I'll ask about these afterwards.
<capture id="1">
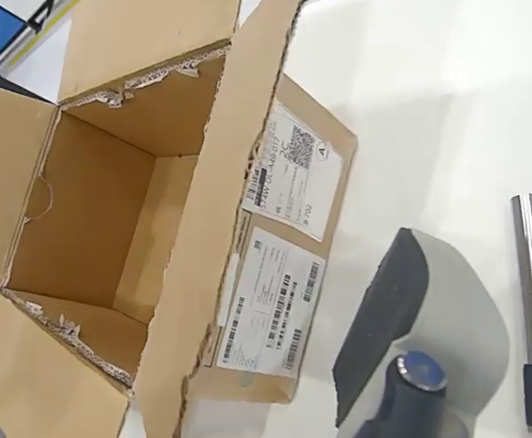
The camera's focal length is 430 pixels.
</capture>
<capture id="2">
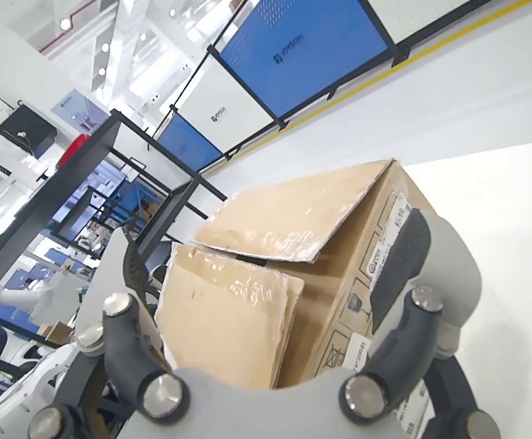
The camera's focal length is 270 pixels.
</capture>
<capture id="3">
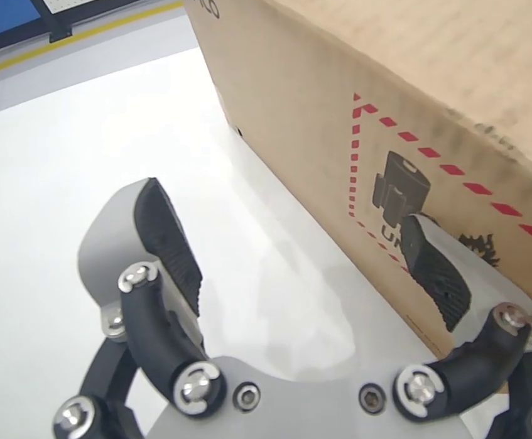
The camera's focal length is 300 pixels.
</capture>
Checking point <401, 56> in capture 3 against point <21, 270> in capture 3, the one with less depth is point <401, 56> in capture 3.
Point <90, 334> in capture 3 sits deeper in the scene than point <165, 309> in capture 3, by 15 centimeters.
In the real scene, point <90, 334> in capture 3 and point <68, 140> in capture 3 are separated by 22 centimeters, point to point.
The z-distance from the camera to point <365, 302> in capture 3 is 21 centimeters.
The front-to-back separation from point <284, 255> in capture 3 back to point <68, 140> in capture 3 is 11 centimeters.
